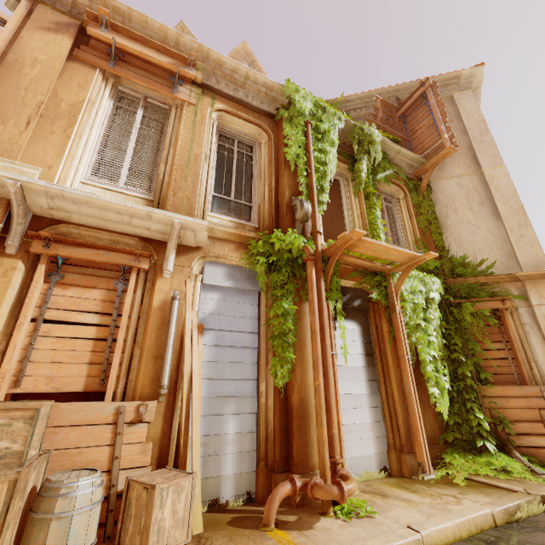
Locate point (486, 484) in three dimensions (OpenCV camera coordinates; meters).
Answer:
(3.85, 3.81, 4.90)

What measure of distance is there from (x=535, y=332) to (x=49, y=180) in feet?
36.9

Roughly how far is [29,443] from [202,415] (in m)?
2.19

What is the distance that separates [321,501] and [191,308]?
135 inches

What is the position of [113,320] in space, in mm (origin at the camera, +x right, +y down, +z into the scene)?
(-2431, 737, 4172)

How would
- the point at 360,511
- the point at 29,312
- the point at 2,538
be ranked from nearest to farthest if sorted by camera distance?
the point at 2,538, the point at 29,312, the point at 360,511

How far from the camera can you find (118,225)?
4348 millimetres

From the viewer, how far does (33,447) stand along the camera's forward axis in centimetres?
281

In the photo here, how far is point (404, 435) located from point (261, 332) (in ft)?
12.3

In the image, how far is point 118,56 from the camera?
18.8 ft

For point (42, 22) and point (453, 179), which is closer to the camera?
point (42, 22)

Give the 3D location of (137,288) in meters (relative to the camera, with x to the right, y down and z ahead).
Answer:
(-2.23, 0.26, 4.50)

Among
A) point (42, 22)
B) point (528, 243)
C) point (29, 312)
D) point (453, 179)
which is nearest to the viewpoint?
point (29, 312)

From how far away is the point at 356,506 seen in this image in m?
3.96

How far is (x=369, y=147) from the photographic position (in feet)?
27.6

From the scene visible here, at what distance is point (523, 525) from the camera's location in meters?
3.82

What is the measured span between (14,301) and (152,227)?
204 centimetres

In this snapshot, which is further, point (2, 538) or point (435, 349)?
point (435, 349)

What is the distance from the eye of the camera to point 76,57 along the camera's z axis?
17.6 feet

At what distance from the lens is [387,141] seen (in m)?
8.78

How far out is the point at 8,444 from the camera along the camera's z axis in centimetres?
259

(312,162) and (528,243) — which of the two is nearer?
(312,162)

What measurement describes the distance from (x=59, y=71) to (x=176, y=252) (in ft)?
13.1
